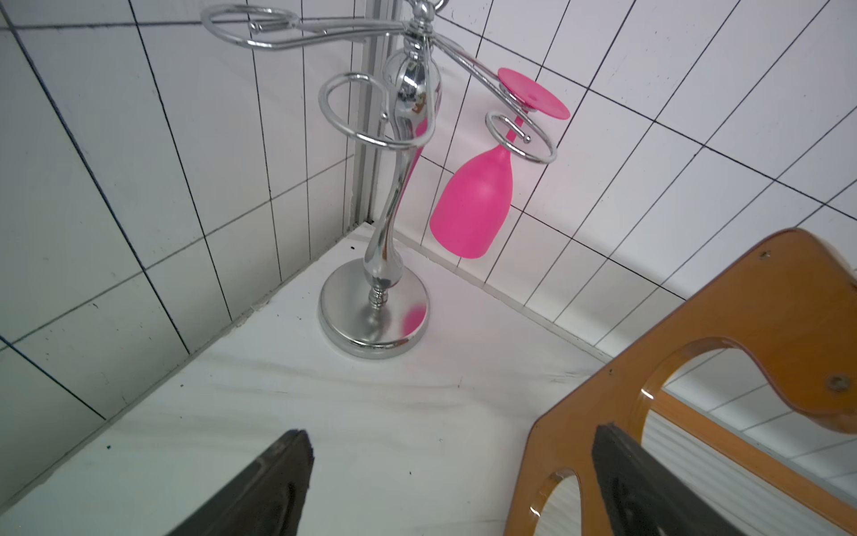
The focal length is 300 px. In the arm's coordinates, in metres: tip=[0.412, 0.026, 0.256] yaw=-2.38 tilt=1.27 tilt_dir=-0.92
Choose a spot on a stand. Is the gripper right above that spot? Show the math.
Stand: pixel (398, 140)
Going straight down, the gripper lands at: (349, 532)
Gap right in the image: about -0.031 m (measured parallel to the ground, though from here the point appears right of the landing spot)
Gap up in the image: about 0.223 m
Image right, in the arm's axes = (cos(yaw), sin(yaw)) = (cos(-2.38), sin(-2.38)) = (-0.724, -0.690)
Image up, in the arm's axes = (-sin(yaw), cos(yaw)) = (0.690, -0.724)
Move = gap right * image right + gap up * image up = -0.031 * (-0.724, -0.690) + 0.223 * (0.690, -0.724) = (0.176, -0.140) m
Target = tip + move = (0.412, 0.026) + (0.176, -0.140) = (0.588, -0.114) m
Length of the move = sqrt(0.176^2 + (-0.140)^2) = 0.225 m
Lined up (within 0.02 m)? 0.225 >= 0.02, so no
